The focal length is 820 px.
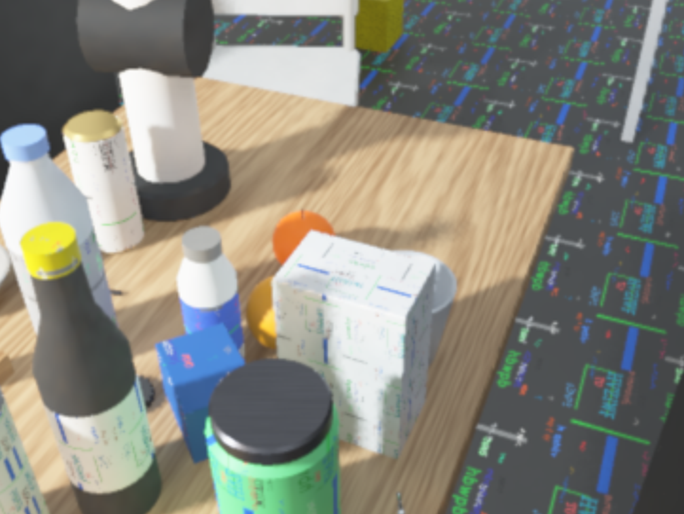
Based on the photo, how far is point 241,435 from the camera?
46.7 cm

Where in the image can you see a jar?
(275,469)

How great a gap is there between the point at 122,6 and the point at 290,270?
0.333 meters

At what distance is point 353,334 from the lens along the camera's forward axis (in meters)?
0.560

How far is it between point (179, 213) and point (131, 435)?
35.3cm

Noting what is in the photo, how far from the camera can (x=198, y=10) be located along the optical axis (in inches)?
30.28

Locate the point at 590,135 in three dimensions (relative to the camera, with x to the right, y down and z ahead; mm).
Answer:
(839, -410, 2778)

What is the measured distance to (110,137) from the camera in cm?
74.3

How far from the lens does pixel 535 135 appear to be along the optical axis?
9.125ft

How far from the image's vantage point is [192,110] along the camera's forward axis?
0.827 m

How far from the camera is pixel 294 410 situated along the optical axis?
480 millimetres

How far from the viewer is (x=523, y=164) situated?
941 mm

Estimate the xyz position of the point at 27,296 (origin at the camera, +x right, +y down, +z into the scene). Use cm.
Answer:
(-24.7, 3.1, 64.9)
